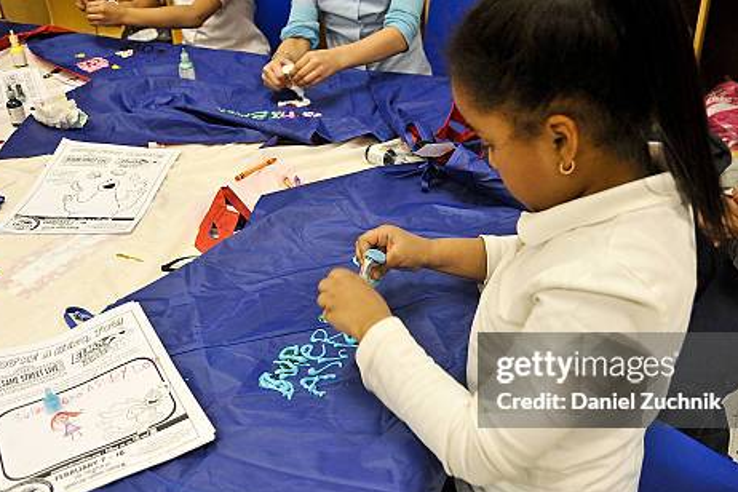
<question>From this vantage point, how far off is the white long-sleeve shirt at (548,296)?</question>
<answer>84.4 centimeters</answer>
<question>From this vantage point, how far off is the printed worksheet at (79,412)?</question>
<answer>97.0 centimeters</answer>
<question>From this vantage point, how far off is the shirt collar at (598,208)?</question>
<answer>86.5 centimeters</answer>
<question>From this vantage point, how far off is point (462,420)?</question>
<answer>88.7 centimeters</answer>
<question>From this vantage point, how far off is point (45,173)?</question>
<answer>146.3 centimeters</answer>
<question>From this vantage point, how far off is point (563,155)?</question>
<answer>86.5 centimeters</answer>
